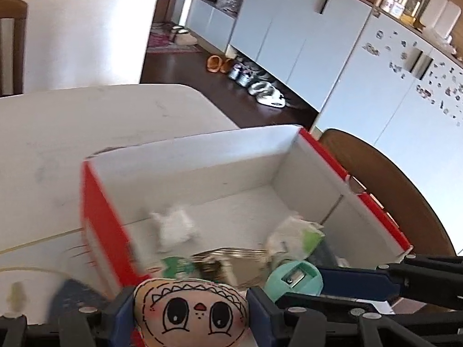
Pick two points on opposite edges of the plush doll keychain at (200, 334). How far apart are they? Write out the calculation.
True span ~ 4.2 cm
Edge pixels: (141, 334), (243, 334)
Span in pixels = 243 - 141 = 102 px
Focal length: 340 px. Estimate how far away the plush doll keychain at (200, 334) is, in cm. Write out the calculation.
Distance from the camera = focal length * true span / span in pixels = 340 * 4.2 / 102 = 14.0 cm
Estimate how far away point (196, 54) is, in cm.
271.5
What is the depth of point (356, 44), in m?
1.686
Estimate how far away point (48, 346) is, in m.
0.092
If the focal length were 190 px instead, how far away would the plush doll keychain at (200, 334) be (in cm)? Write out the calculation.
Distance from the camera = focal length * true span / span in pixels = 190 * 4.2 / 102 = 7.8 cm
